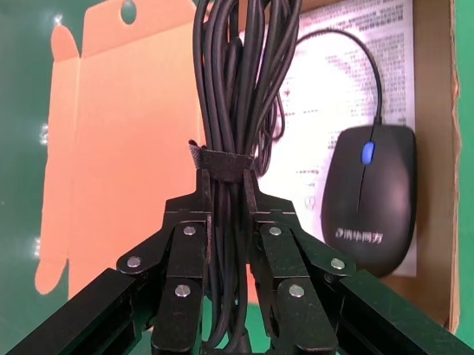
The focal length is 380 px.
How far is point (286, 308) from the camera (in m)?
0.09
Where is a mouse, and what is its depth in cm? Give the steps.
Pixel: (369, 198)
Edge pixels: (323, 196), (416, 202)
Apparent size = √((416 - 323)² + (202 - 196)²) = 93 px
Physical size ≈ 6.0 cm
Depth = focal length · physical size / apparent size = 380 · 6.0 / 93 = 24.5 cm
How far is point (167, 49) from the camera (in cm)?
39.9
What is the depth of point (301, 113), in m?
0.30
